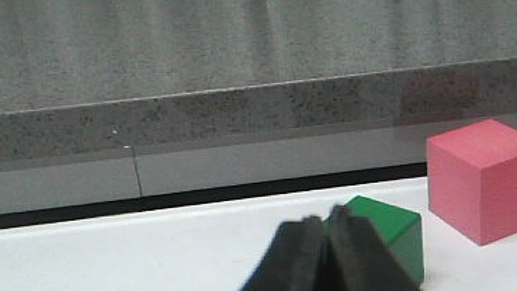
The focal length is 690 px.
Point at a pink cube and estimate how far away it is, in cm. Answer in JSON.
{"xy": [488, 169], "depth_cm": 45.2}
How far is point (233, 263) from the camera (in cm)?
47.6
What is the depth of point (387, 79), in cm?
53.2
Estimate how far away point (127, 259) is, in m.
0.49
